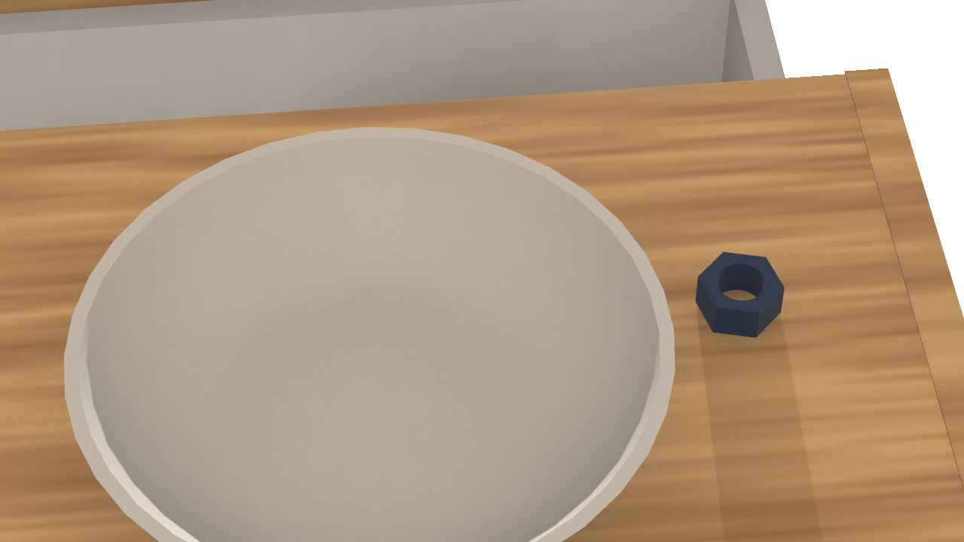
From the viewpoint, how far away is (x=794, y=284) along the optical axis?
495 mm

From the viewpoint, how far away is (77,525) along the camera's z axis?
454 millimetres

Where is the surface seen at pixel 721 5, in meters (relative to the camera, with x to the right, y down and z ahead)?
(0.064, -0.070, 0.602)

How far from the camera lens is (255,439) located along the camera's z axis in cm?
46.3

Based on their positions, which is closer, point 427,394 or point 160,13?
point 427,394

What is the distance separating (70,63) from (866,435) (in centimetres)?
24.4

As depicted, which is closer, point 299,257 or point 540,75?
point 299,257

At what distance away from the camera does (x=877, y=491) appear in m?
0.46

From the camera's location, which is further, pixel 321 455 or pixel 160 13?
pixel 160 13

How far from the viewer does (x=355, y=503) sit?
17.81 inches

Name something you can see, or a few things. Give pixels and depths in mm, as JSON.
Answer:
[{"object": "bowl", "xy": [370, 348], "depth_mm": 479}]

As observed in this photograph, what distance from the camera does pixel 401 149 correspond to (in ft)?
1.61

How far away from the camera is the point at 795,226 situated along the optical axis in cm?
50.7

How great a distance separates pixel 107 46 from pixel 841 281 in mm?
210

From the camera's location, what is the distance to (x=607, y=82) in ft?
2.03

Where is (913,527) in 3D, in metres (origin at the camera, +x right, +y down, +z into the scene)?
(0.086, 0.051, 0.453)

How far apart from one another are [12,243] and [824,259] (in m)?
0.18

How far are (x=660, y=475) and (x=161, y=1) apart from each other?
0.691ft
